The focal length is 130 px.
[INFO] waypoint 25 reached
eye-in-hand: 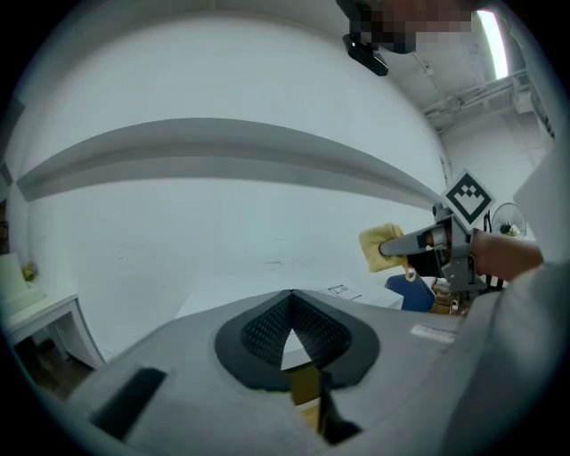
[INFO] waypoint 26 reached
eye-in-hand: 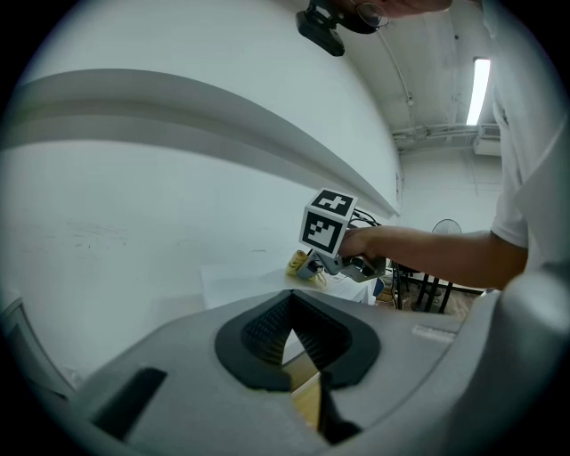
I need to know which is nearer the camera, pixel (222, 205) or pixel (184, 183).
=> Pixel (184, 183).
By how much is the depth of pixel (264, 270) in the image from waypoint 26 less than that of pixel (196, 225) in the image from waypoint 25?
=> 0.084 metres.
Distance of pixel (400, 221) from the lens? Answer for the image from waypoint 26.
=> 2.696 metres.
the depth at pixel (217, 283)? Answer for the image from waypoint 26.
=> 0.266 metres.
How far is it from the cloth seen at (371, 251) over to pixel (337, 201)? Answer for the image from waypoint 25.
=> 0.491 metres.
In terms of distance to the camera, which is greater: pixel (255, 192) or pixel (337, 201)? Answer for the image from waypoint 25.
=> Pixel (337, 201).
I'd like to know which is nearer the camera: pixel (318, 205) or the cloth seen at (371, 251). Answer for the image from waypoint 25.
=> The cloth seen at (371, 251).
